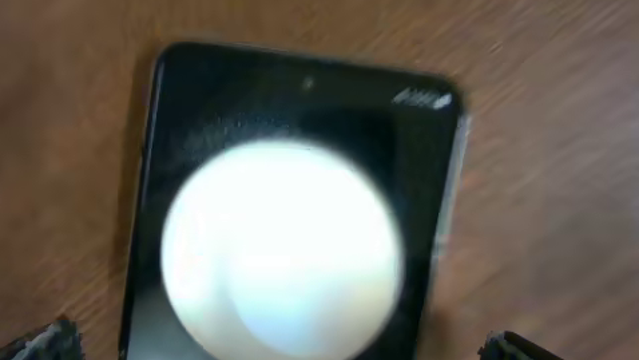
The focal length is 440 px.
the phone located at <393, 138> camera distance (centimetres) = 10.5
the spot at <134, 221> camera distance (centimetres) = 11.0
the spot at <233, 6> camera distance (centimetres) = 10.9
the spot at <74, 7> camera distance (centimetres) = 10.9
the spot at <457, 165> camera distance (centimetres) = 10.8
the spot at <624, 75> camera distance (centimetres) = 10.8
